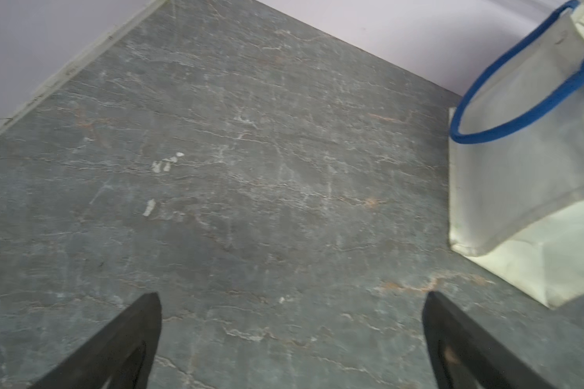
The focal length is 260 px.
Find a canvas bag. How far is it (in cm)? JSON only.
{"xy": [553, 139], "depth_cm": 27.9}
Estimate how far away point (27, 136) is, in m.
0.274
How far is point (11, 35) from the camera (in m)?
0.285
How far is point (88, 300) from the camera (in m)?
0.218
